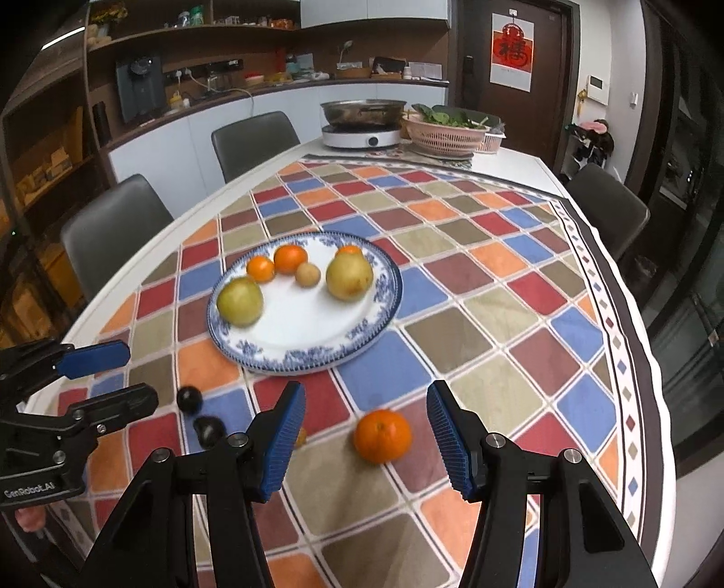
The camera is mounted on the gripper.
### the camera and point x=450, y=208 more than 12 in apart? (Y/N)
Y.

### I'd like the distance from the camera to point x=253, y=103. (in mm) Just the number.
1046

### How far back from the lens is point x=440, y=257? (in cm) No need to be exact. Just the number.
35

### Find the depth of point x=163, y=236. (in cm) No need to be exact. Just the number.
43

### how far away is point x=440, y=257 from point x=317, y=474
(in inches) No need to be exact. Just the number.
11

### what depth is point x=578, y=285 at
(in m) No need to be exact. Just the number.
0.31

